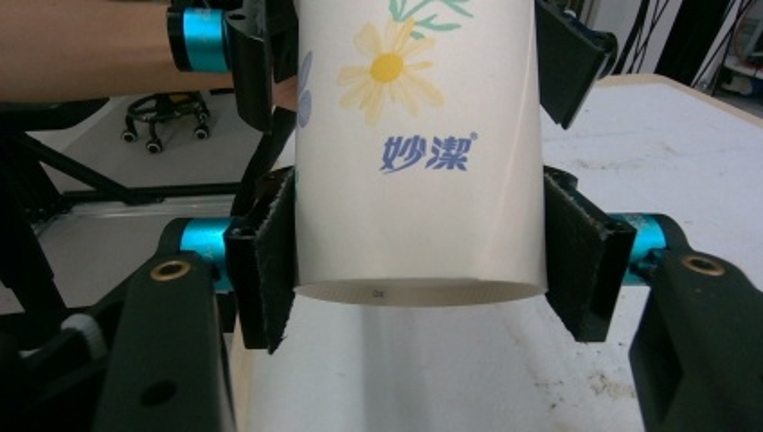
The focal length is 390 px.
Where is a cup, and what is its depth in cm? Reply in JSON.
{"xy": [420, 164], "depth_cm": 7.7}
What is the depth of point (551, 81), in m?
0.128
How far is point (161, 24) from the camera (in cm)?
26.9
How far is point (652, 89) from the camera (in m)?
0.505
